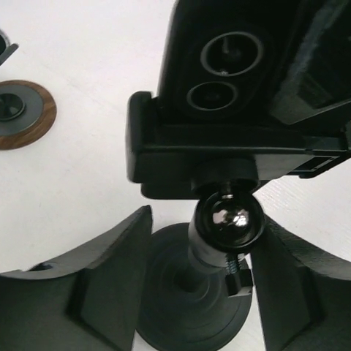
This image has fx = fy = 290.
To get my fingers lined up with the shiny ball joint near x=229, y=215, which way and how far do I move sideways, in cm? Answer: right: 1.1
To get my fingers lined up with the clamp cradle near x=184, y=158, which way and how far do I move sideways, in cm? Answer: left: 0.4
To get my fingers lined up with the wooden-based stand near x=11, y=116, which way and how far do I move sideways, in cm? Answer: left: 19.9
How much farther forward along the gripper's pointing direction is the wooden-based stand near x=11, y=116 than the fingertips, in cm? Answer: 15.9
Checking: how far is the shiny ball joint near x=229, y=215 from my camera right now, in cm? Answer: 9.6
